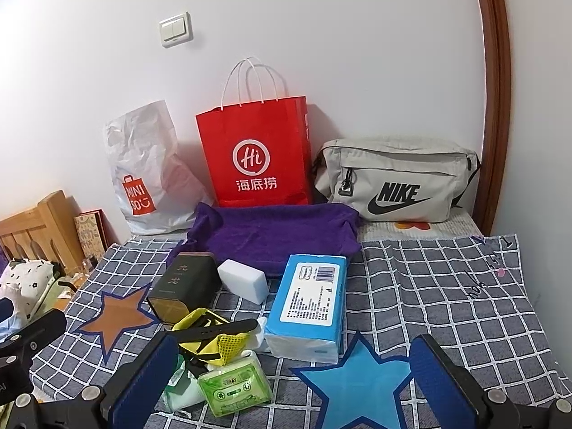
Q1. In the wrist camera image, does the blue star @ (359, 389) need to be moved right or left to be at the green tissue pack @ (239, 385)? Format: JSON
A1. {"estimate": "left"}

Q2. The gripper's maximum opening is 7.8 inches. Is the blue tissue pack @ (304, 326) narrow enough to go between the fingers? Format: JSON
A2. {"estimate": true}

Q3. Compared with the blue star, is the white sponge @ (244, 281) further right or left in the photo? Format: JSON
A3. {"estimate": "left"}

